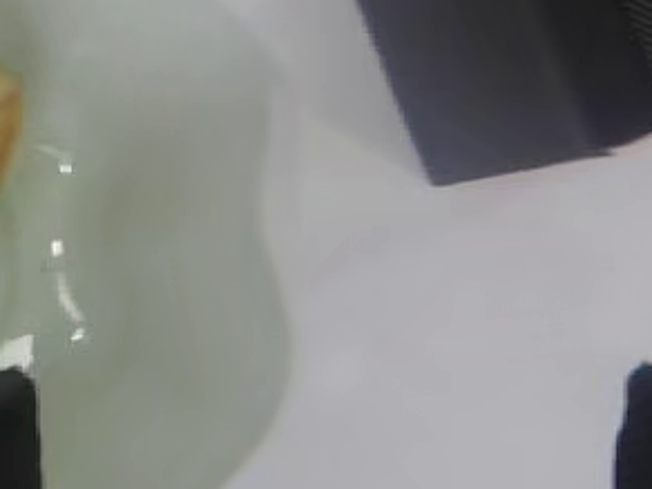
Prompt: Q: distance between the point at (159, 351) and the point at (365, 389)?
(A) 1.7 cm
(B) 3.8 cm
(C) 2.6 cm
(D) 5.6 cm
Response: D

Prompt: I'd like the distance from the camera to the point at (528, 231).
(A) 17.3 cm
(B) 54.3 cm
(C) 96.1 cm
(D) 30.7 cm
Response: D

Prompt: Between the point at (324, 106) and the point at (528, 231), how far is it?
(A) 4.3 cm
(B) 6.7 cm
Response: B

